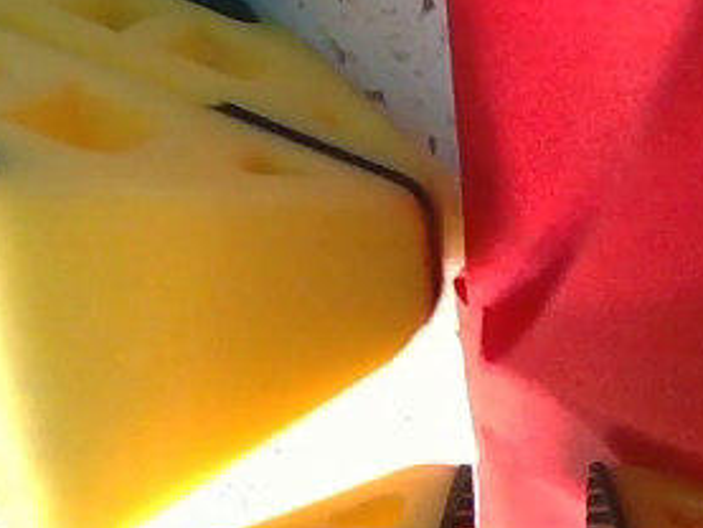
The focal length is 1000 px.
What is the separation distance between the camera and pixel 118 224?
7.3 cm

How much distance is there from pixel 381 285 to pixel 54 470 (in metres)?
0.028

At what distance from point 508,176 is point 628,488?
0.028 m

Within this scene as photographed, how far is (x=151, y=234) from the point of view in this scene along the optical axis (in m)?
0.074

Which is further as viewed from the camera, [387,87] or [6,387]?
[387,87]

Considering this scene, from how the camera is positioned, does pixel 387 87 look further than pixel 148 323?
Yes

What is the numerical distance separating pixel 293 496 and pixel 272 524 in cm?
7.6

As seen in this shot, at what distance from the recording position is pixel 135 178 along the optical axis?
0.075 m

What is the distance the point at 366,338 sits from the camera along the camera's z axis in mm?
88

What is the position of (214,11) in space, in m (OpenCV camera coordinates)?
(-0.015, -0.028, 0.112)

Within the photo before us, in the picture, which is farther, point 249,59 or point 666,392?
point 249,59

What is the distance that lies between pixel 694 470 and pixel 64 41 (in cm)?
6.8

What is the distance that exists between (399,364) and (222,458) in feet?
0.124

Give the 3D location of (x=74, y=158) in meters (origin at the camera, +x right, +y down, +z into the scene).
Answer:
(-0.020, -0.008, 0.076)

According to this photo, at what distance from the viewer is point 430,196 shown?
3.72 inches

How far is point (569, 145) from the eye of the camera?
80mm

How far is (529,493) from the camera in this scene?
4.07 inches

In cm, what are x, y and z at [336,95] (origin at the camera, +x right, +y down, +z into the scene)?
(-0.1, -1.7, 10.3)

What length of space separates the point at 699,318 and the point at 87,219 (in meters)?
0.046

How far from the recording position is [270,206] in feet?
0.257

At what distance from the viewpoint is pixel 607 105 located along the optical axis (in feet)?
0.247
